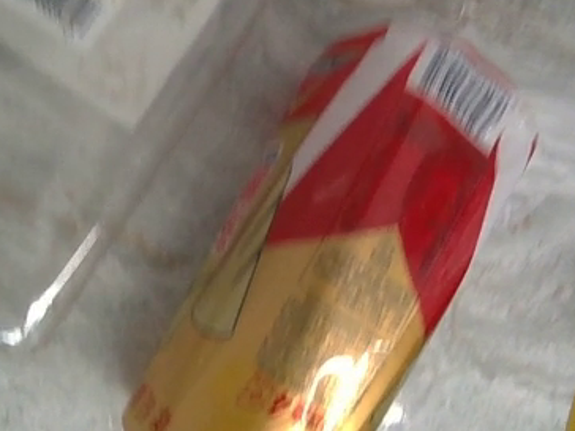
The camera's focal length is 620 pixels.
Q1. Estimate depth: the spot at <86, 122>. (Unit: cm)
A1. 19.3 cm

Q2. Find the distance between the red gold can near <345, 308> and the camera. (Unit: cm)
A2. 15.9 cm

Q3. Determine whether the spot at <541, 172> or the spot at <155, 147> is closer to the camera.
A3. The spot at <155, 147>

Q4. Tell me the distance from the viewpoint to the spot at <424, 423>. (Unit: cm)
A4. 24.7 cm

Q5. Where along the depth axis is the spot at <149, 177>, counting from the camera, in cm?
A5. 20.2 cm

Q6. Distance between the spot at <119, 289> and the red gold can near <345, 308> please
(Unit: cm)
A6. 8.0 cm

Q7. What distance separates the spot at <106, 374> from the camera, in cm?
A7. 19.8 cm

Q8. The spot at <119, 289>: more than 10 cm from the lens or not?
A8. Yep

